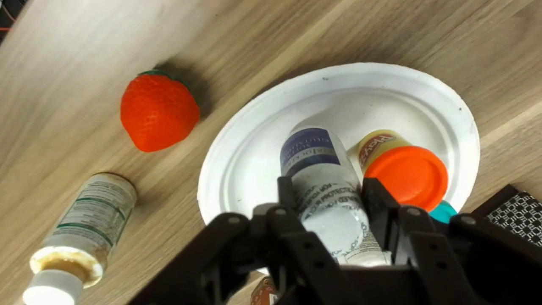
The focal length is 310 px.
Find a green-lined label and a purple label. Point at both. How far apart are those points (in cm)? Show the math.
Green-lined label: pixel (90, 215), depth ≈ 20.6 cm
Purple label: pixel (311, 148), depth ≈ 18.7 cm
Gap in the image plane ≈ 15.1 cm
Depth gap = 20.6 - 18.7 = 1.9 cm
Total distance = √(gap in the image plane² + depth gap²) = √(15.1² + 1.9²) = 15.2 cm
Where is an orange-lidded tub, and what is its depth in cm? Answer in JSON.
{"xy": [406, 176], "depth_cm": 18.6}
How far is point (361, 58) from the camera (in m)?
0.206
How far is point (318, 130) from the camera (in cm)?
20.6
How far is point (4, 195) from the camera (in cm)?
25.1
